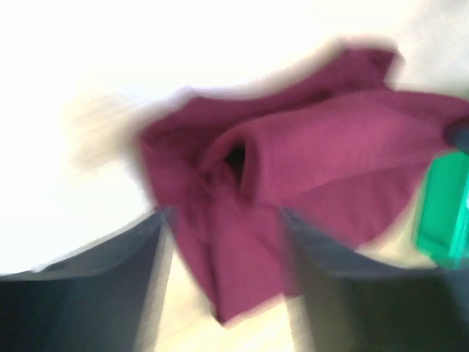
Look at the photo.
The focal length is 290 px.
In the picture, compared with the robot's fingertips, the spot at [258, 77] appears higher.
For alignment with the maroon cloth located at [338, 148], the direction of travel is right.
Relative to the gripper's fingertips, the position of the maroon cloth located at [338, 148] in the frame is higher.
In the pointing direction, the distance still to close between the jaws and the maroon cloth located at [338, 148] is 7.2 cm.
